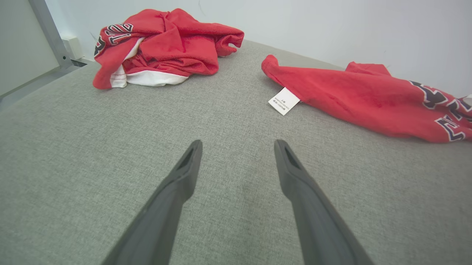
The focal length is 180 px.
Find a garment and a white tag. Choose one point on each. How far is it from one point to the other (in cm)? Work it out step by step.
Garment: at (163, 47), depth ≈ 22.0 cm
White tag: at (285, 99), depth ≈ 22.2 cm
Gap across the image ≈ 16.8 cm
Depth gap = 22.2 - 22.0 = 0.2 cm
Total distance = sqrt(gap across the image^2 + depth gap^2) = sqrt(16.8^2 + 0.2^2) = 16.8 cm
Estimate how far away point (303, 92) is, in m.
0.22
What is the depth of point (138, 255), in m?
0.05
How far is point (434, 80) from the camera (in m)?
0.50
